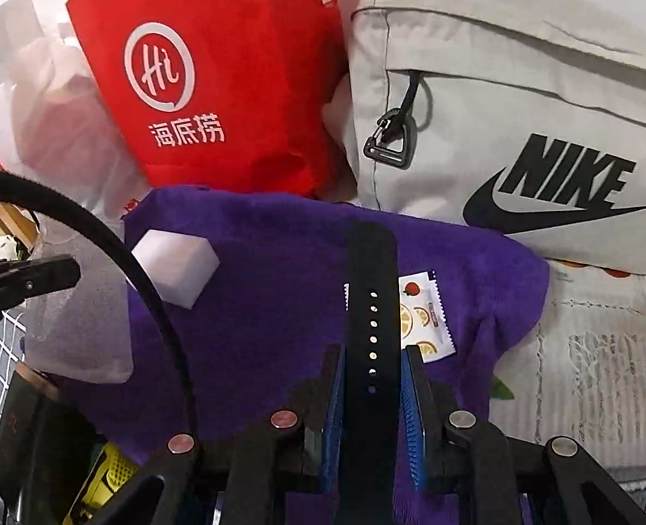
Relative to the camera, the surface at (223, 421) sits at a depth of 7 inches.
Measured from the camera, the surface at (438, 356) is 7 inches away.
In this image, the depth of the surface at (564, 66) is roughly 6 inches.
Out of the surface at (395, 207) and the surface at (276, 69), the one further from the camera is the surface at (395, 207).
Looking through the camera, the surface at (285, 201) is about 10 inches away.
The distance of the surface at (564, 66) from the surface at (395, 207) is about 6 inches.
The surface at (485, 364) lies at roughly 6 inches from the camera.
The 3D distance between the surface at (223, 421) and the surface at (485, 364) comes to 6 inches.
